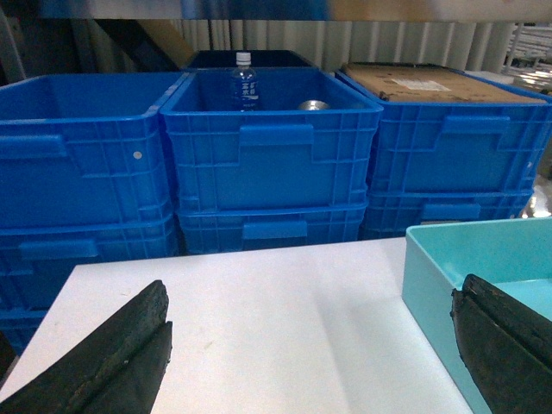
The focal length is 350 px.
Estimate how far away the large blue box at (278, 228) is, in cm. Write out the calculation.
Real span ~ 29.0 cm
Edges: (185, 233), (358, 224)
Span in the image = sqrt((358 - 185)**2 + (233 - 224)**2) = 173 px
Distance = focal length * real span / span in the image = 350 * 29.0 / 173 = 58.7 cm
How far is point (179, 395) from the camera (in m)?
0.341
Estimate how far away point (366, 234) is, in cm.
65.8
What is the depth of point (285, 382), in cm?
35.4
